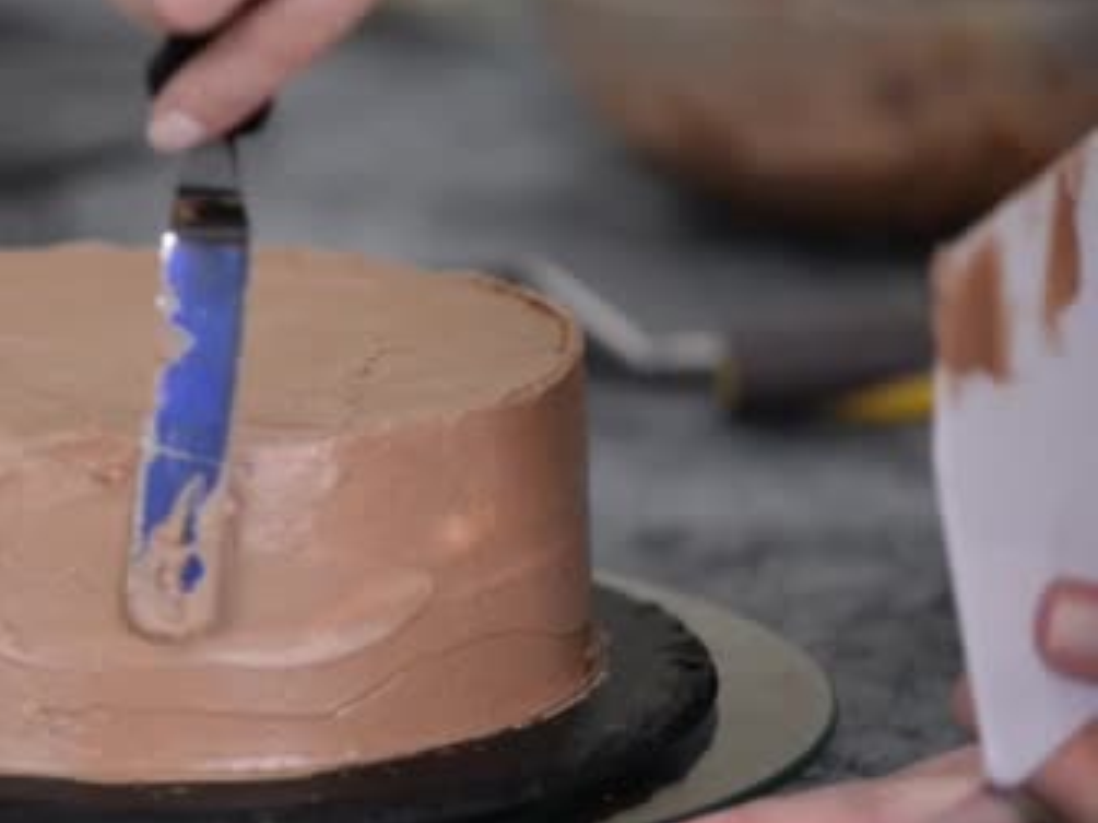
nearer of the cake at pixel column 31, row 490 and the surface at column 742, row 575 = cake at pixel column 31, row 490
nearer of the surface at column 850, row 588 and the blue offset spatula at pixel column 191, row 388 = blue offset spatula at pixel column 191, row 388
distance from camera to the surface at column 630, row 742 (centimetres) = 103.9
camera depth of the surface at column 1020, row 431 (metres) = 1.000
